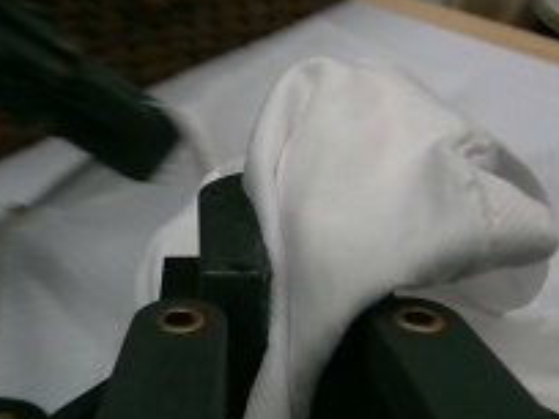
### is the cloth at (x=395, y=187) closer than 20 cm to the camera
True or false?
True.

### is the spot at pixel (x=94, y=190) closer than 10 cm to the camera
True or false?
False.

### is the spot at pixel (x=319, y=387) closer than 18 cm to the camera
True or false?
True.

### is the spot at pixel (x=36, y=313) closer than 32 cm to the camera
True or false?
True.

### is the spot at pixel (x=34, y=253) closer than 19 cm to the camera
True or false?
False.

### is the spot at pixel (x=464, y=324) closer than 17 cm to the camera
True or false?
True.

